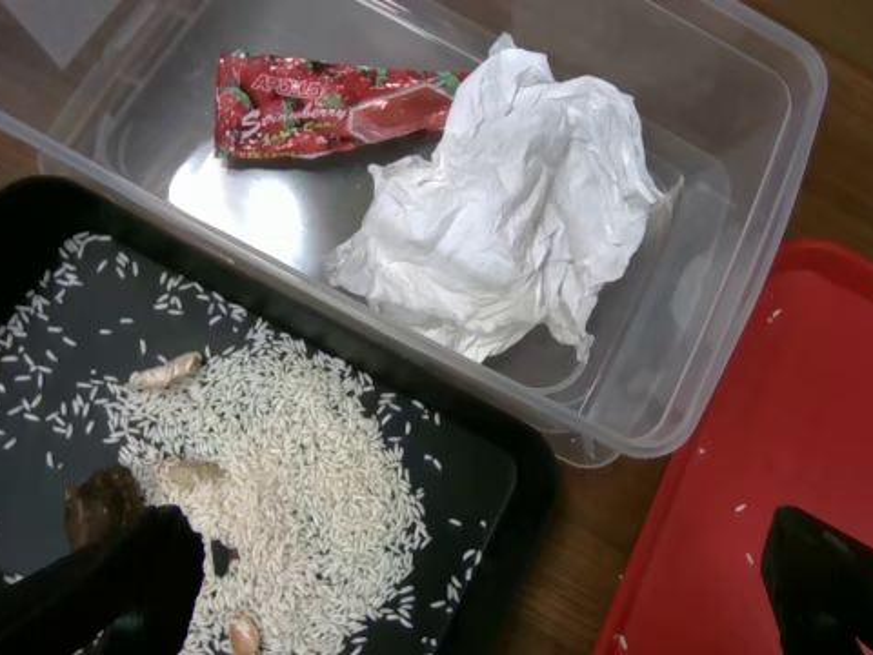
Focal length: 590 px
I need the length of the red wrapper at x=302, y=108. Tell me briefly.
I'd guess 0.113 m.
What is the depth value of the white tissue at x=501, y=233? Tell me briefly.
Approximately 0.267 m.
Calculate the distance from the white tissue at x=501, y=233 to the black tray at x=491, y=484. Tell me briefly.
It comes to 0.120 m.
